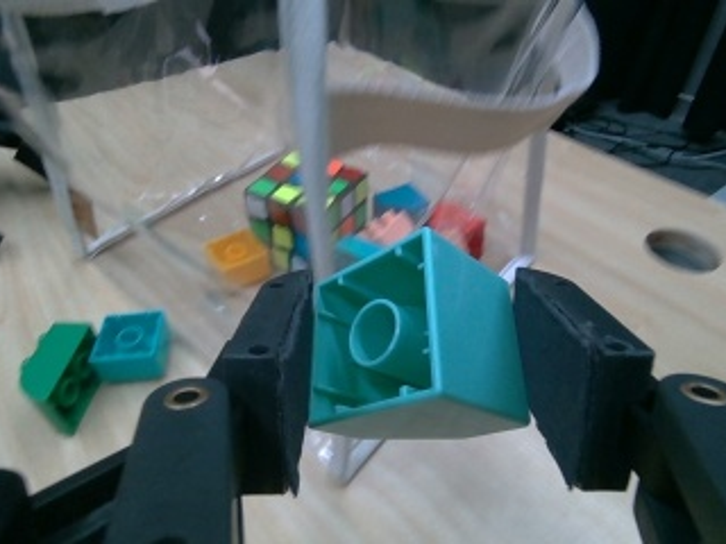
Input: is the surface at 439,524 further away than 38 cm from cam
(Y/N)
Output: N.
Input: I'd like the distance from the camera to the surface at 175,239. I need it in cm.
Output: 35.8 cm.
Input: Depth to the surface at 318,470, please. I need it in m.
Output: 0.229 m.
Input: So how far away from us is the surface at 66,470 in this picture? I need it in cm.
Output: 23.0 cm.
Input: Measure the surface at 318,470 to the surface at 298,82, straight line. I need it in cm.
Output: 17.8 cm.
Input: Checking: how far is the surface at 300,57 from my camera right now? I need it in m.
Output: 0.111 m.
